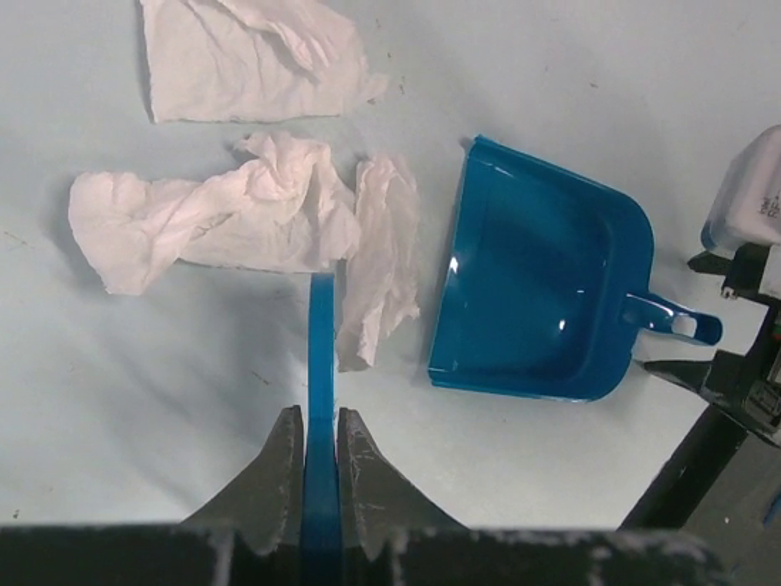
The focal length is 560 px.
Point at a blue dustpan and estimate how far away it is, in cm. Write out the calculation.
Pixel: (547, 302)
Opposite edges: (566, 398), (605, 187)
Size in pixels = sqrt((605 - 566)^2 + (398 - 187)^2) = 215 px
Real size: about 12.0 cm
Distance from the camera = focal length * real size / size in pixels = 560 * 12.0 / 215 = 31.3 cm
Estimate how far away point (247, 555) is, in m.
0.041
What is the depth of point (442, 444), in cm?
29.9
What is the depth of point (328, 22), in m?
0.256
